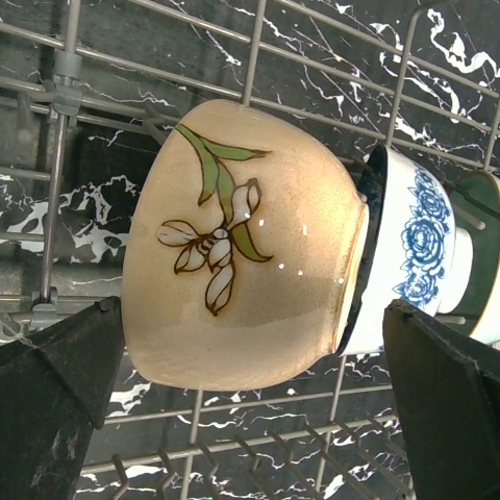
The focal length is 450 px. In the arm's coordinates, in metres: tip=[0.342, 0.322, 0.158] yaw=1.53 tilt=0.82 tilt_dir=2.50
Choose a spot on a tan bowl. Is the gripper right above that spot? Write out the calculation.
Tan bowl: pixel (246, 245)
Going straight down, the gripper lands at: (253, 307)
Error right in the picture ≈ -0.005 m
Error up in the picture ≈ 0.023 m
Picture right, in the arm's axes = (cos(yaw), sin(yaw)) = (cos(1.53), sin(1.53)) = (0.041, 0.999)
Picture up, in the arm's axes = (-sin(yaw), cos(yaw)) = (-0.999, 0.041)
Move = error right × picture right + error up × picture up = -0.005 × (0.041, 0.999) + 0.023 × (-0.999, 0.041) = (-0.023, -0.004) m
New position = tip + move = (0.342, 0.322) + (-0.023, -0.004) = (0.319, 0.318) m
Distance to move = √((-0.023)² + (-0.004)²) = 0.023 m
Lined up (within 0.02 m)? 0.023 ≥ 0.02, so no
